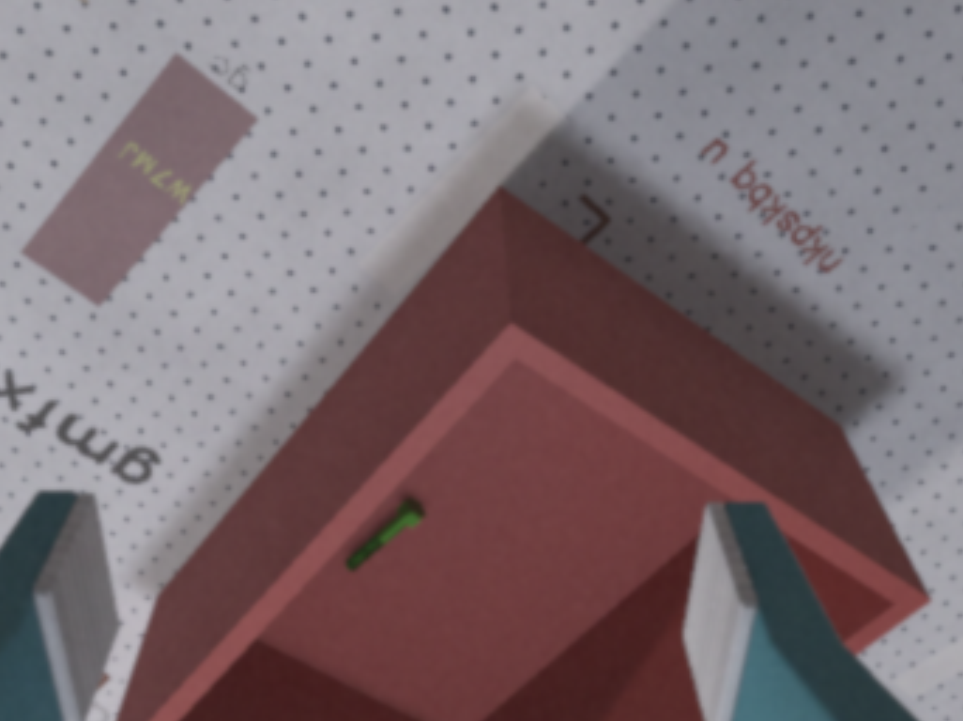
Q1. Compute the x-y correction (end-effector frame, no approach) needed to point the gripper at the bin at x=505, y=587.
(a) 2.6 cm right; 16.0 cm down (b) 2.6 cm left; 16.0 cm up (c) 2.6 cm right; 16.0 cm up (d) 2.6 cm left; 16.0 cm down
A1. a

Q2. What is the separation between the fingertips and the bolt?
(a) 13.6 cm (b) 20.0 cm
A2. b

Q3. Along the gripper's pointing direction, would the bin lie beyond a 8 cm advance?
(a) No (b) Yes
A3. b

